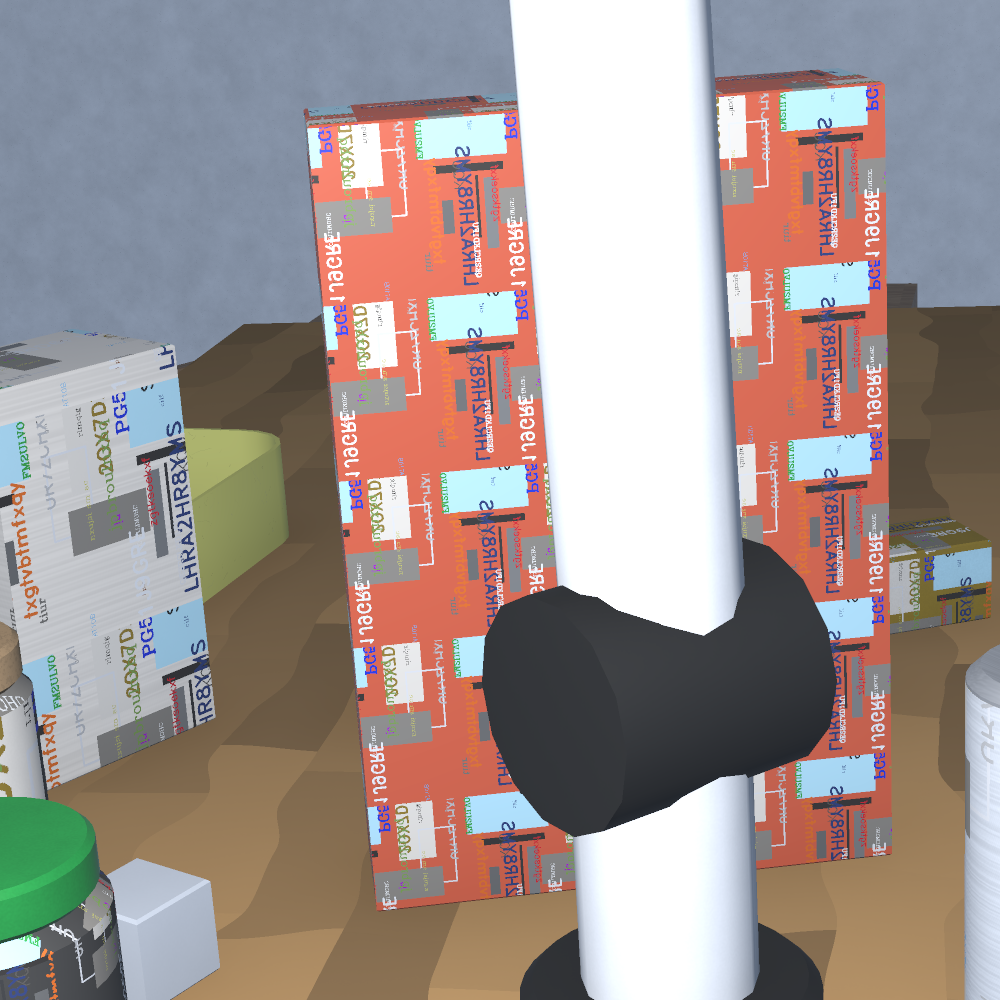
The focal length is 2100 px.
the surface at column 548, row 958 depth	0.635 metres
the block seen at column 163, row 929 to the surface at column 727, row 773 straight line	0.213 metres
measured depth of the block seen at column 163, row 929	0.686 metres
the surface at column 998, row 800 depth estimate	0.567 metres
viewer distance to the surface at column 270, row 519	1.148 metres
